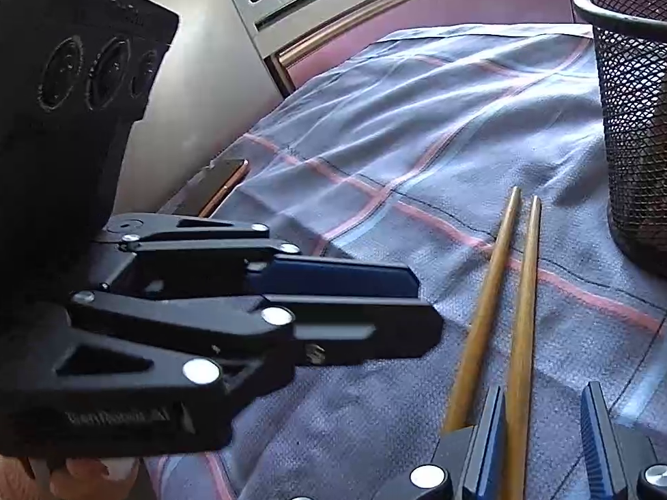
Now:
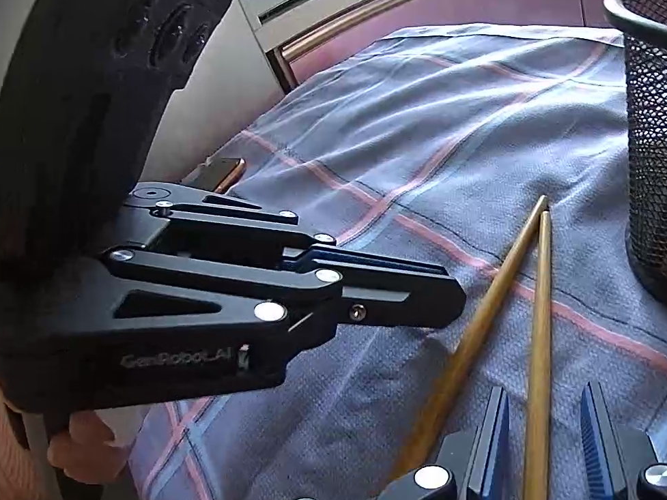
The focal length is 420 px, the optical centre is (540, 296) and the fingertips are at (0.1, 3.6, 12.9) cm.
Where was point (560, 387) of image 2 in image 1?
[548, 345]
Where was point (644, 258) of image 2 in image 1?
[623, 227]
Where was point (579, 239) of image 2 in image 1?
[565, 216]
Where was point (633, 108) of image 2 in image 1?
[606, 94]
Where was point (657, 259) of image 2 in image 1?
[634, 227]
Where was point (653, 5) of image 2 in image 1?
out of view
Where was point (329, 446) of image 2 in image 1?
[337, 411]
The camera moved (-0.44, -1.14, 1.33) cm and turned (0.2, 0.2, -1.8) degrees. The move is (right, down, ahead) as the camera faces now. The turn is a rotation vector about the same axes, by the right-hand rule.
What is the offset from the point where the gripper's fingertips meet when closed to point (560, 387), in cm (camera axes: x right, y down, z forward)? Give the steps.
Match in image 1: (548, 345)
Lens distortion: small
With the camera's turn undone = (548, 345) rotated by (-0.2, -0.2, 1.8) degrees = (545, 347)
Shift in y = 347 - 387 = -40 px
Pixels from centre = 347 - 296 = 51 px
Depth = (focal length × move down - pixels from centre × move ahead) / shift = (420 × (-1.14) - 51 × 1.33) / (-40) = (-478.8 - 67.83) / (-40) = -546.63 / (-40) = 13.7 cm
Right of the camera = (x - centre x) × depth / focal length = (560 - 540) × 13.7 / 420 = 0.7 cm
Down from the camera = (y - centre y) × depth / focal length = (387 - 296) × 13.7 / 420 = 3.0 cm
From the fingertips = (right, down, depth) - fingertips = (0.7, 3.0, 13.7) - (0.1, 3.6, 12.9) = (0.6, -0.6, 0.8) cm
Between the fingers? maybe
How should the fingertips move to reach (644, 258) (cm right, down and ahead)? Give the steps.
Match in image 1: (623, 227)
Lens distortion: small
With the camera's turn undone = (623, 227) rotated by (-0.2, -0.2, 1.8) degrees = (624, 231)
Shift in y = 231 - 258 = -27 px
Pixels from centre = 231 - 296 = -65 px
Depth = (focal length × move down - pixels from centre × move ahead) / shift = (420 × (-1.14) - (-65) × 1.33) / (-27) = (-478.8 - (-86.45)) / (-27) = -392.35 / (-27) = 14.5 cm
Right of the camera = (x - centre x) × depth / focal length = (644 - 540) × 14.5 / 420 = 3.6 cm
Down from the camera = (y - centre y) × depth / focal length = (258 - 296) × 14.5 / 420 = -1.3 cm
From the fingertips = (right, down, depth) - fingertips = (3.6, -1.3, 14.5) - (0.1, 3.6, 12.9) = (3.5, -4.9, 1.6) cm
Between the fingers? no
